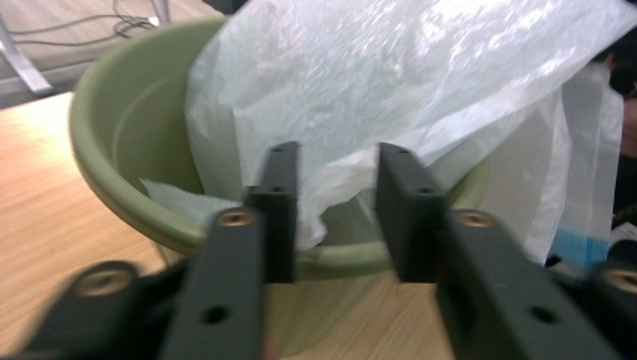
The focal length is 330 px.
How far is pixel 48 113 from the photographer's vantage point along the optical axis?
0.42 metres

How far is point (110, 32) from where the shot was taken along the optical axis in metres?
1.82

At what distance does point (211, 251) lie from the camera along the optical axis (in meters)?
0.06

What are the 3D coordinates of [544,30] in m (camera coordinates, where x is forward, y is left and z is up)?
(0.156, -0.109, 0.072)

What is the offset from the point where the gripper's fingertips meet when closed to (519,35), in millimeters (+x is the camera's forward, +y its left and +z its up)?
(48, -92, 65)

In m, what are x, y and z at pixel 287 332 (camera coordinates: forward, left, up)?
(0.201, 0.019, -0.094)

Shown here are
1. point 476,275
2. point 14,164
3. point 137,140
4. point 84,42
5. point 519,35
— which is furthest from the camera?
point 84,42

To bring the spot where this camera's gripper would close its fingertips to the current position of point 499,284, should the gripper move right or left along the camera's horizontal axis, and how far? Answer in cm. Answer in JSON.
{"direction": "right", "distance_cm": 2.6}

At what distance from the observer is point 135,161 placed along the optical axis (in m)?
0.20

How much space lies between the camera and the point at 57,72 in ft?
4.87

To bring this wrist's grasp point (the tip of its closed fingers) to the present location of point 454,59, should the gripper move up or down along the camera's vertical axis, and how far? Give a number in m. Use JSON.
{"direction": "up", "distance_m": 0.053}

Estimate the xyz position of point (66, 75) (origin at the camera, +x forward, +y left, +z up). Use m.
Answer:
(1.484, 1.155, 0.480)

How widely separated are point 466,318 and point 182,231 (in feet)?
0.28

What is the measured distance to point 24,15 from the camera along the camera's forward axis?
5.818 feet

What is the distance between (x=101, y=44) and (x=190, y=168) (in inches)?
76.41

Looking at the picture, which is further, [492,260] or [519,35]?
[519,35]

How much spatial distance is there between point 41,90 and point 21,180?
1359 millimetres

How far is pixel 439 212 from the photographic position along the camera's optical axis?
78 millimetres

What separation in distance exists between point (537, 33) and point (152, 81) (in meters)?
0.22

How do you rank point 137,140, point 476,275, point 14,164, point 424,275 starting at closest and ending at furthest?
1. point 476,275
2. point 424,275
3. point 137,140
4. point 14,164

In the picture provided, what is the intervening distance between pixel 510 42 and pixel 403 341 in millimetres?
255

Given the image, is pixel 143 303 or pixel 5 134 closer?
pixel 143 303

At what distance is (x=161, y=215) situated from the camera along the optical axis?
0.11 meters

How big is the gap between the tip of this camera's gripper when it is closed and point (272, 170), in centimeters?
2.5

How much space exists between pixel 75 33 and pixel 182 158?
81.59 inches

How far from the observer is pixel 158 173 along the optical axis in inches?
8.99

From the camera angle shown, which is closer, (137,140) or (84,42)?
(137,140)
